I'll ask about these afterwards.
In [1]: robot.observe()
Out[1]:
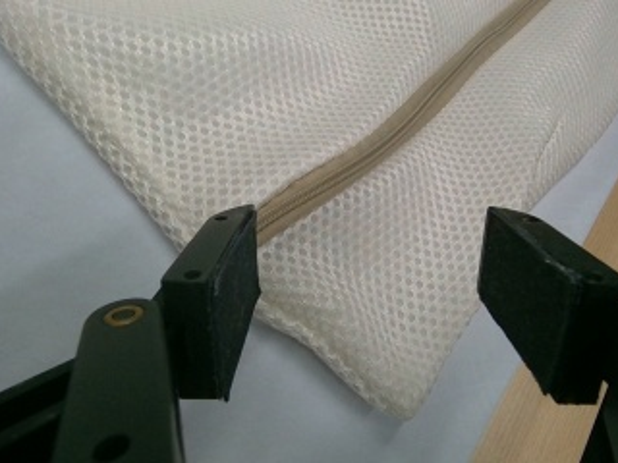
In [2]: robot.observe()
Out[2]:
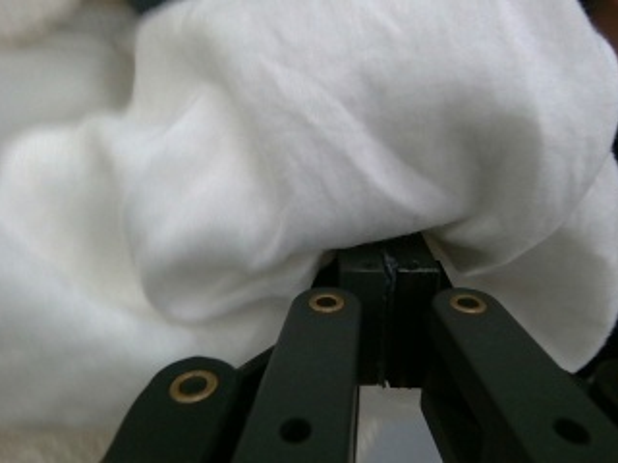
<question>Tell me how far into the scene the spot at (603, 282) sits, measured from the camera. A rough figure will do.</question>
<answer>10 centimeters.</answer>
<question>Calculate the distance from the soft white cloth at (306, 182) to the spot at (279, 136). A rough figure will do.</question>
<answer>1 centimeter.</answer>
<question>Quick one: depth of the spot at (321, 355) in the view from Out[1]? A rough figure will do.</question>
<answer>14 centimeters.</answer>
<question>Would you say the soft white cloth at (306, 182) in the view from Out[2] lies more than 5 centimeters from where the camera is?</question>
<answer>Yes.</answer>
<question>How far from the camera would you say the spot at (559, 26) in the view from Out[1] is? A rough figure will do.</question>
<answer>24 centimeters.</answer>
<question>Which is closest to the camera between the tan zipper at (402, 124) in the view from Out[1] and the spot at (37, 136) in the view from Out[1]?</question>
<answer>The spot at (37, 136) in the view from Out[1].</answer>
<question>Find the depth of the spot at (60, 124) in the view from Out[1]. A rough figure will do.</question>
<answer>14 centimeters.</answer>
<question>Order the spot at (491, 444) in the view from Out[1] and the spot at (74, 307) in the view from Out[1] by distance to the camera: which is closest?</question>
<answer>The spot at (74, 307) in the view from Out[1].</answer>
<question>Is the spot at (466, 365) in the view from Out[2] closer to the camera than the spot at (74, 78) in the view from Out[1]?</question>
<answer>Yes.</answer>
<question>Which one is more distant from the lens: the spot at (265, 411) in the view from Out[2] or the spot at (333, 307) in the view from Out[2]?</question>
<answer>The spot at (333, 307) in the view from Out[2].</answer>
